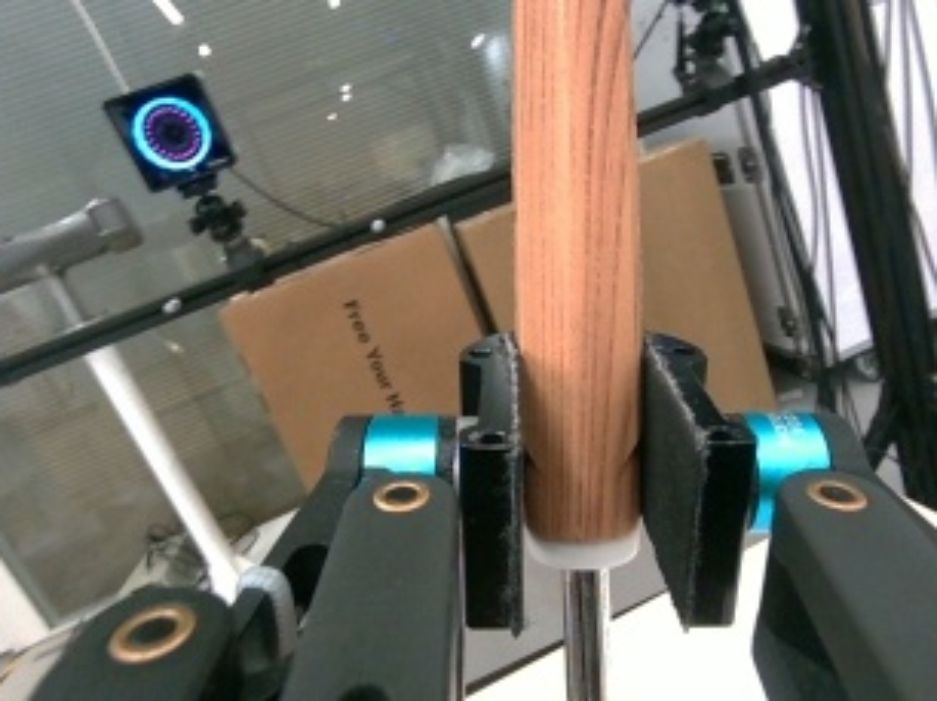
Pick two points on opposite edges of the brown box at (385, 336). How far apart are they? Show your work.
Physical span ≈ 61.1 cm
Opposite edges: (265, 395), (466, 297)
Apparent span = √((466 − 265)² + (395 − 297)²) = 224 px
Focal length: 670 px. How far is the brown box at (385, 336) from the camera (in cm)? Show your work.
Depth = focal length × physical span ÷ apparent span = 670 × 61.1 ÷ 224 = 182.8 cm
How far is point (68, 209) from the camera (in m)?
2.404
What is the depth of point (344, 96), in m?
2.508
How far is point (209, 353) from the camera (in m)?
2.476
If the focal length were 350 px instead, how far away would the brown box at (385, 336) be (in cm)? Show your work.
Depth = focal length × physical span ÷ apparent span = 350 × 61.1 ÷ 224 = 95.5 cm
